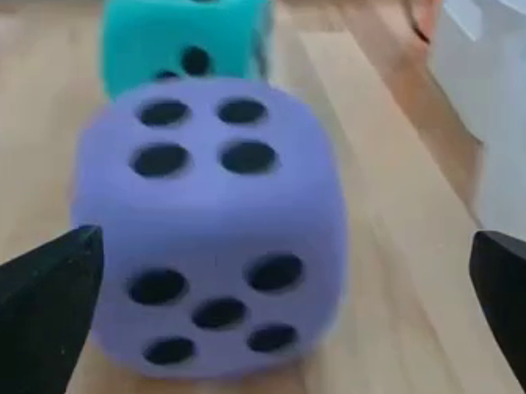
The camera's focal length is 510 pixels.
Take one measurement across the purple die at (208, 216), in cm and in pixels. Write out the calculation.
Actual span: about 10.1 cm
Edge pixels: (197, 81), (222, 375)
Span in pixels = sqrt((222 - 197)^2 + (375 - 81)^2) = 295 px
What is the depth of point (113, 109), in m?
0.171
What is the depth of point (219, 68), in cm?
24.6
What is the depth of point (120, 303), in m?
0.146
